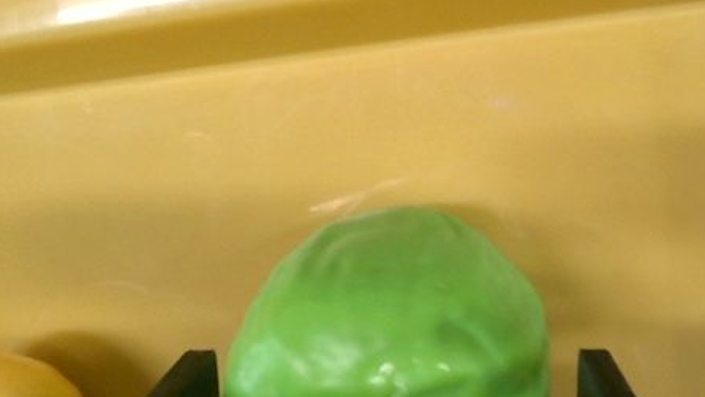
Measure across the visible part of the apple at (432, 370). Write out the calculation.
True size ~ 6.6 cm
Endpoints: (226, 370), (547, 370)
Apparent size = 547 - 226 = 321 px
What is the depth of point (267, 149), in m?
0.182
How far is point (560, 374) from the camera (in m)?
0.180
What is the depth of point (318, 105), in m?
0.179
